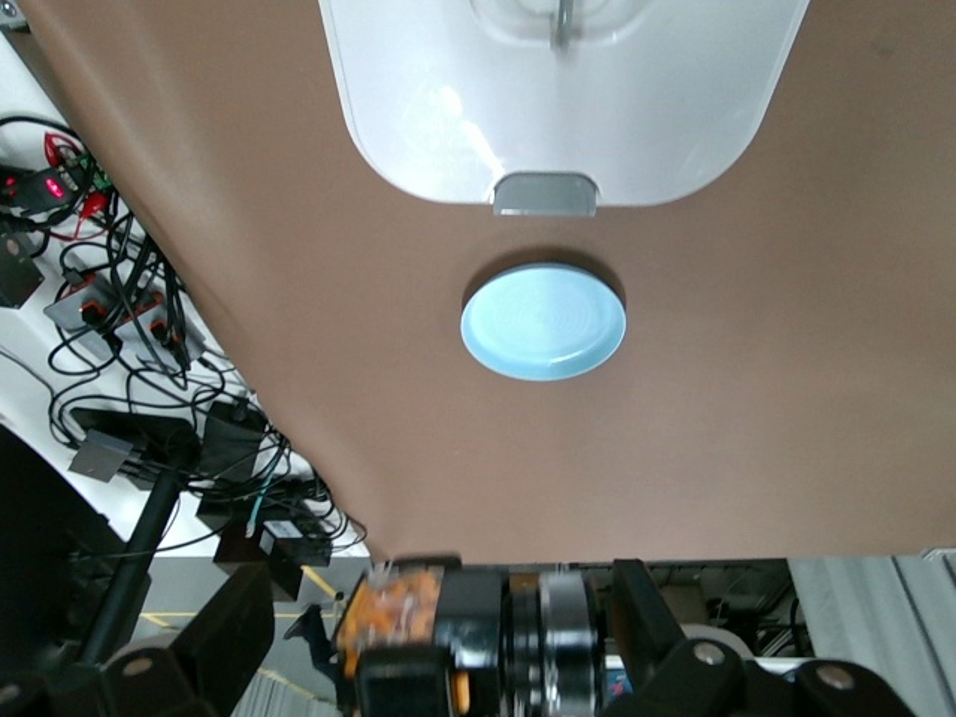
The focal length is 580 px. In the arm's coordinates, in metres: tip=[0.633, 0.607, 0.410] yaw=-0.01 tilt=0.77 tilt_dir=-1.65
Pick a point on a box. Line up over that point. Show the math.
Box: at (450, 121)
Spot straight below the gripper: (489, 115)
Offset right in the image: about -0.022 m
Offset up in the image: about -0.004 m
Image right, in the arm's axes = (cos(yaw), sin(yaw)) = (cos(-0.01), sin(-0.01)) = (1.000, -0.010)
Image up, in the arm's axes = (-sin(yaw), cos(yaw)) = (0.010, 1.000)
Move = offset right * image right + offset up * image up = -0.022 * (1.000, -0.010) + (-0.004) * (0.010, 1.000) = (-0.022, -0.004) m
New position = tip + move = (0.633, 0.607) + (-0.022, -0.004) = (0.611, 0.603) m
Distance to move = sqrt((-0.022)^2 + (-0.004)^2) = 0.022 m
Lined up already (within 0.02 m)? 0.022 >= 0.02, so no
